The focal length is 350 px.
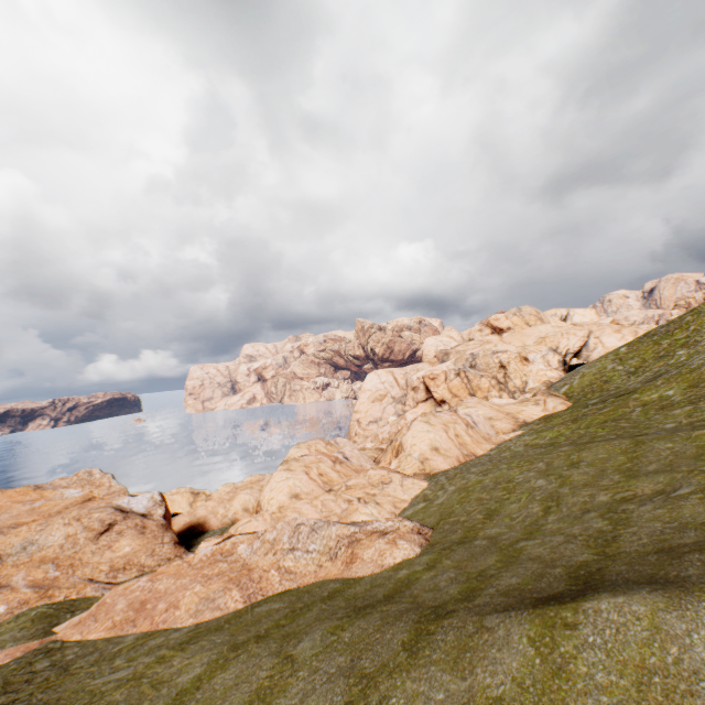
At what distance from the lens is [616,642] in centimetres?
583

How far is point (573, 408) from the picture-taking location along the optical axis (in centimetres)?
4806

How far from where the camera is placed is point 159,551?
1141 inches

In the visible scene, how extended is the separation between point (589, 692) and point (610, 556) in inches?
246

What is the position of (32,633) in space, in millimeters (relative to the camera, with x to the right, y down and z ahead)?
(-15631, 13748, 17219)

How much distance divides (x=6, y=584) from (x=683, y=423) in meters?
46.9

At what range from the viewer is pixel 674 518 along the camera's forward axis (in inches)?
460

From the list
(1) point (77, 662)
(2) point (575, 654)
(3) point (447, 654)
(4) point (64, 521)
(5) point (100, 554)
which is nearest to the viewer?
(2) point (575, 654)

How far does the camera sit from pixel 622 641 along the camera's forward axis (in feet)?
19.0

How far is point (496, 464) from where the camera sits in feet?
92.4

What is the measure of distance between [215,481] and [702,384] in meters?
78.1

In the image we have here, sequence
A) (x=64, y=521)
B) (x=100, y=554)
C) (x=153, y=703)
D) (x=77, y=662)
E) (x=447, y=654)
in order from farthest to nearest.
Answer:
(x=64, y=521)
(x=100, y=554)
(x=77, y=662)
(x=153, y=703)
(x=447, y=654)

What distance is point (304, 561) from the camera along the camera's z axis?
1797 centimetres

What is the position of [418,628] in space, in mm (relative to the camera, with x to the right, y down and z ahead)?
(1653, 6960, 8891)

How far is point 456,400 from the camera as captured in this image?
257 feet

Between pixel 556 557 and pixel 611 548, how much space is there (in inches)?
64.4

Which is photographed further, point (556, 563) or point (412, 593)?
point (412, 593)

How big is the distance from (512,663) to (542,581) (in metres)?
4.21

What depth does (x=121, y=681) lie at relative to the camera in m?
11.7

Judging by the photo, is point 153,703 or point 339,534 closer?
point 153,703

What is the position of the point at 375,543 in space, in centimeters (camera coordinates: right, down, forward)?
(115, 975, 1798)

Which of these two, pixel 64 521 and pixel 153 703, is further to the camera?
pixel 64 521

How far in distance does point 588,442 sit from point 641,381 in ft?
98.3
